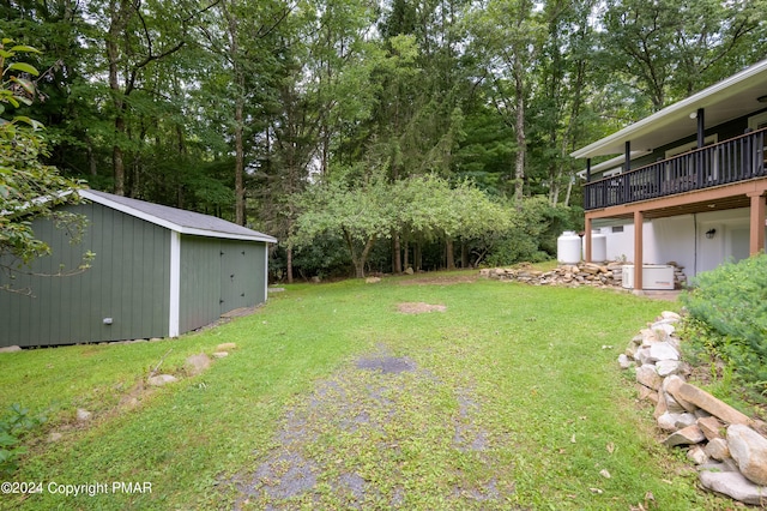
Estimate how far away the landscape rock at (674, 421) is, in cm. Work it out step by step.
Edge pixels: (658, 426), (691, 414)
Physical size: about 27.9 cm
Apparent size = sqrt((691 - 658)^2 + (426 - 414)^2) = 35 px
Focal length: about 320 px
Depth = focal length * physical size / apparent size = 320 * 27.9 / 35 = 255.1 cm
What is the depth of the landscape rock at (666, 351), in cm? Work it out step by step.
Edge pixels: (649, 354), (679, 353)
Physical size: about 31.0 cm
Apparent size = sqrt((679 - 649)^2 + (354 - 353)^2) = 30 px
Depth = focal length * physical size / apparent size = 320 * 31.0 / 30 = 330.7 cm
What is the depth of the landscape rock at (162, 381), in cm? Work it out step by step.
Edge pixels: (147, 382), (177, 377)
Physical size: about 35.2 cm
Apparent size = sqrt((177 - 147)^2 + (382 - 377)^2) = 30 px
Depth = focal length * physical size / apparent size = 320 * 35.2 / 30 = 375.5 cm
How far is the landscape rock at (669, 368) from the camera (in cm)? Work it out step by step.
Edge pixels: (655, 368), (680, 368)
Physical size: about 23.6 cm
Apparent size = 680 - 655 = 25 px
Depth = focal length * physical size / apparent size = 320 * 23.6 / 25 = 302.1 cm
